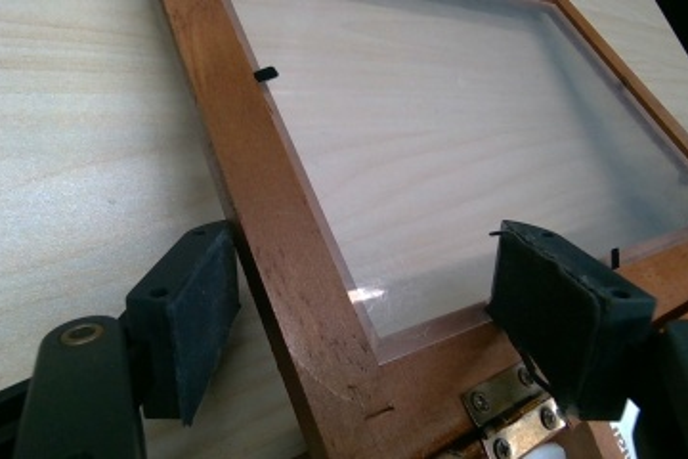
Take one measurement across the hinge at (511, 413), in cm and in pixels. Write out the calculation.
Real size ~ 1.5 cm
Endpoints: (481, 431), (548, 394)
Size in pixels = sqrt((548 - 481)**2 + (431 - 394)**2) = 77 px
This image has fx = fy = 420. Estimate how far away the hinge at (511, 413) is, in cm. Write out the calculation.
Distance = focal length * real size / size in pixels = 420 * 1.5 / 77 = 8.2 cm
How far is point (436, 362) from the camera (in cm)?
7.9
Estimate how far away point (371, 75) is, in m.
0.180
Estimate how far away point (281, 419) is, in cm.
11.3
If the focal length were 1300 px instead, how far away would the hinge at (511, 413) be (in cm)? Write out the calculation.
Distance = focal length * real size / size in pixels = 1300 * 1.5 / 77 = 25.3 cm
